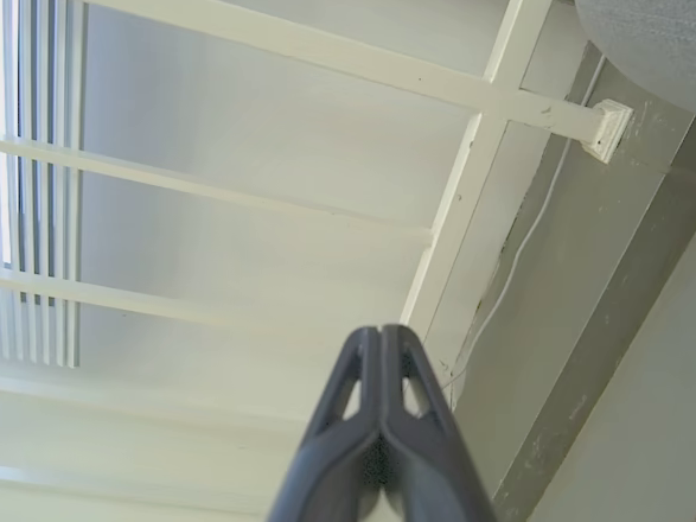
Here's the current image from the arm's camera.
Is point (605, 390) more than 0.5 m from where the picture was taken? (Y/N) Y
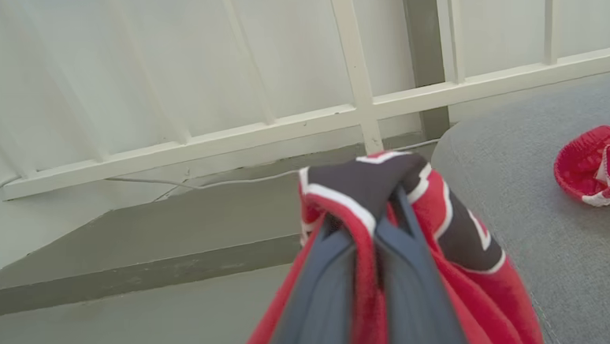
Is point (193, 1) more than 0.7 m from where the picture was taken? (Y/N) Y
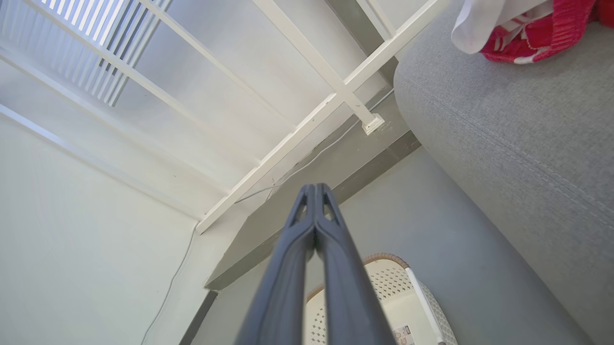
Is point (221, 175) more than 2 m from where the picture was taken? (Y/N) N
